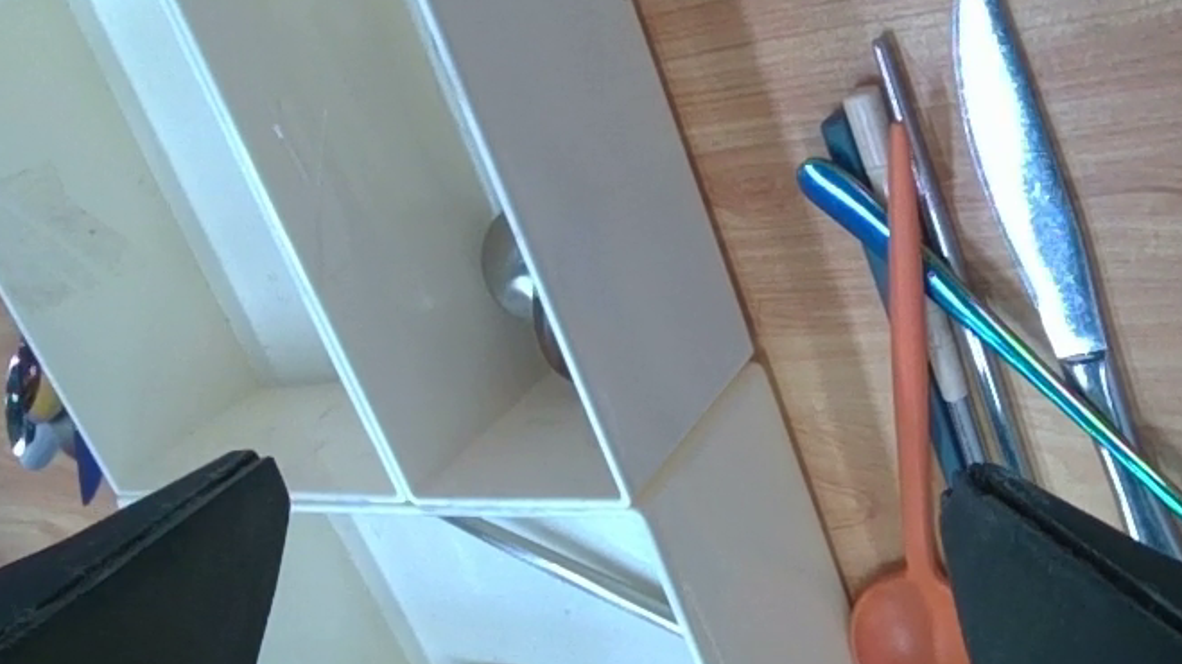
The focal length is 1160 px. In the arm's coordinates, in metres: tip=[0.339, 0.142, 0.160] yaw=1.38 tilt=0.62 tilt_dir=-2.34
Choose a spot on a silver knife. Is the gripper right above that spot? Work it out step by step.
Silver knife: at (1026, 207)
Going straight down, the gripper lands at: (952, 112)
Offset right in the image ≈ 0.020 m
Offset up in the image ≈ -0.017 m
Image right, in the arm's axes = (cos(yaw), sin(yaw)) = (cos(1.38), sin(1.38)) = (0.190, 0.982)
Image up, in the arm's axes = (-sin(yaw), cos(yaw)) = (-0.982, 0.190)
Move = offset right * image right + offset up * image up = 0.020 * (0.190, 0.982) + (-0.017) * (-0.982, 0.190) = (0.020, 0.016) m
New position = tip + move = (0.339, 0.142) + (0.020, 0.016) = (0.359, 0.158) m
Distance to move = sqrt(0.020^2 + 0.016^2) = 0.026 m
Lined up (within 0.02 m)? 0.026 >= 0.02, so no
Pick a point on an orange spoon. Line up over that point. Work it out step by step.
Orange spoon: at (908, 634)
Going straight down, the gripper lands at: (952, 112)
Offset right in the image ≈ 0.010 m (as if seen from straight overhead; perspective puts the point's pixel left of the landing spot)
Offset up in the image ≈ -0.149 m
Image right, in the arm's axes = (cos(yaw), sin(yaw)) = (cos(1.38), sin(1.38)) = (0.190, 0.982)
Image up, in the arm's axes = (-sin(yaw), cos(yaw)) = (-0.982, 0.190)
Move = offset right * image right + offset up * image up = 0.010 * (0.190, 0.982) + (-0.149) * (-0.982, 0.190) = (0.148, -0.018) m
New position = tip + move = (0.339, 0.142) + (0.148, -0.018) = (0.487, 0.124) m
Distance to move = sqrt(0.148^2 + (-0.018)^2) = 0.149 m
Already lined up (within 0.02 m)? 0.149 >= 0.02, so no
